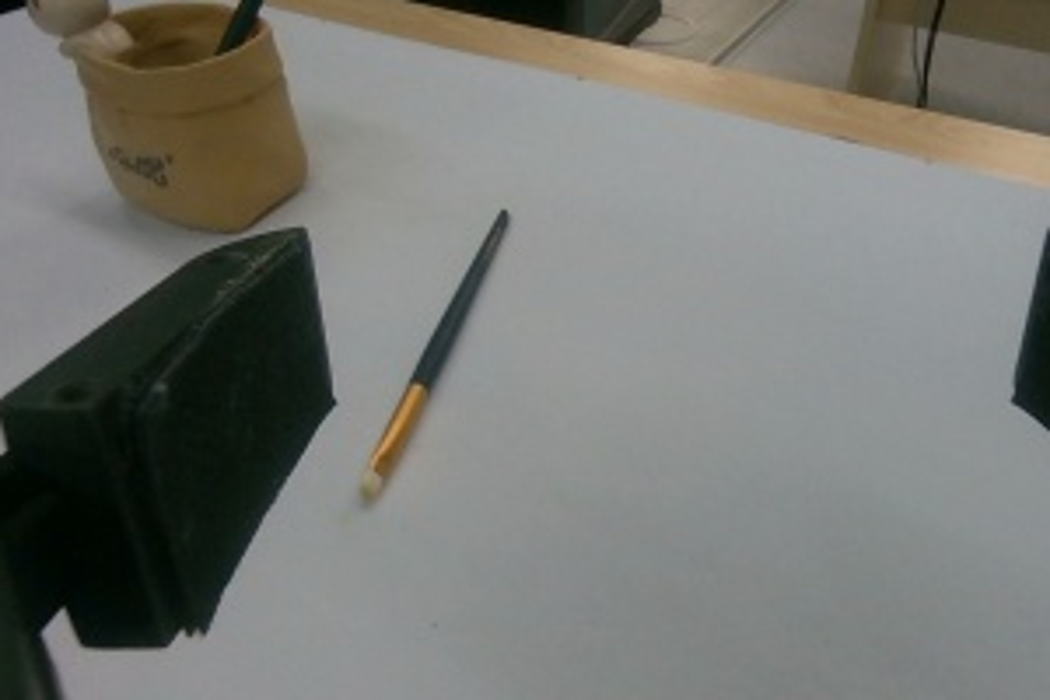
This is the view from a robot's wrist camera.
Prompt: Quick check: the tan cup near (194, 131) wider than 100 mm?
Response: no

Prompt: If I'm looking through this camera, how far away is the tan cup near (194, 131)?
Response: about 299 mm

